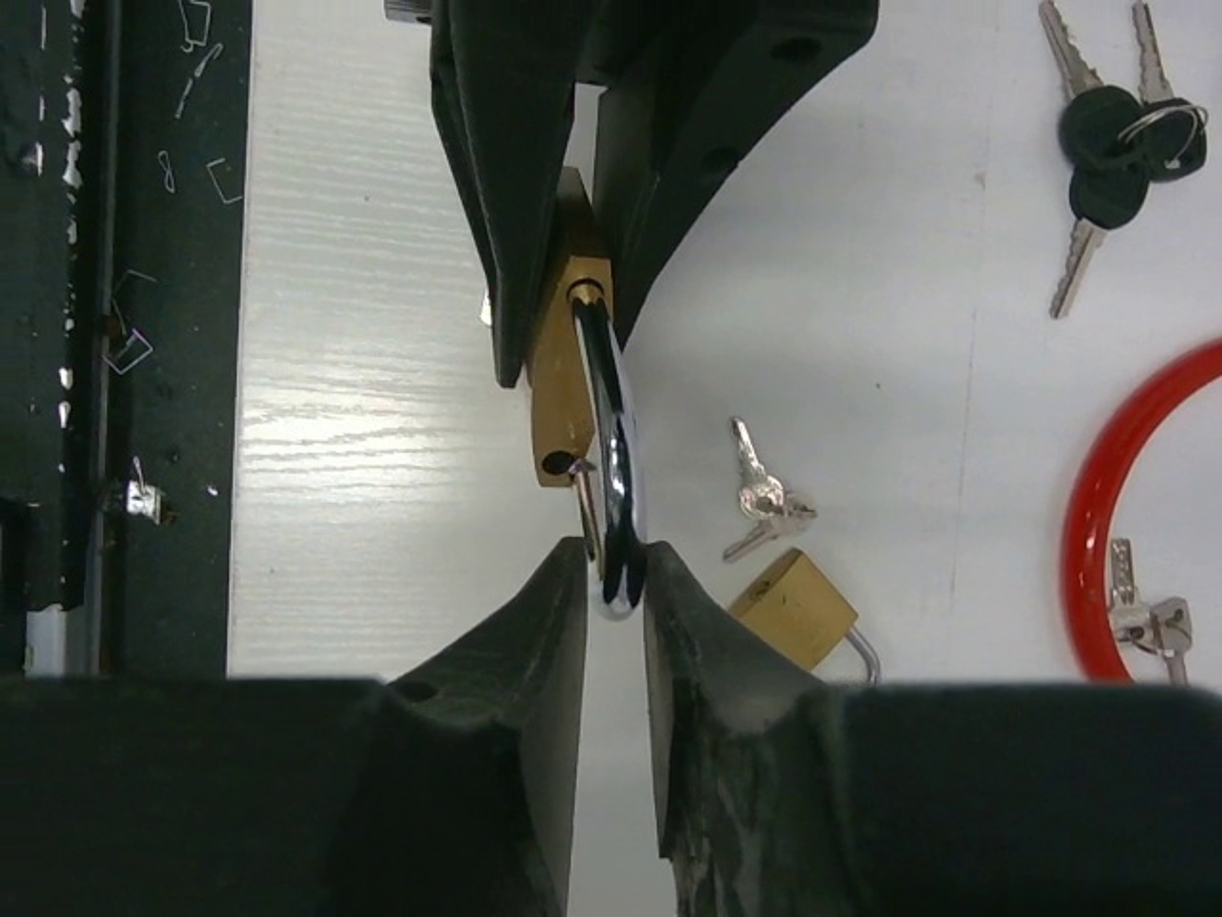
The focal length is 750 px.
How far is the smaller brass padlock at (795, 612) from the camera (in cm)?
23.5
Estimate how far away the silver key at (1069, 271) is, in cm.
26.8
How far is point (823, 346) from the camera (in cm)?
24.9
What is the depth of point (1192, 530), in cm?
27.8
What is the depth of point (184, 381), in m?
0.233
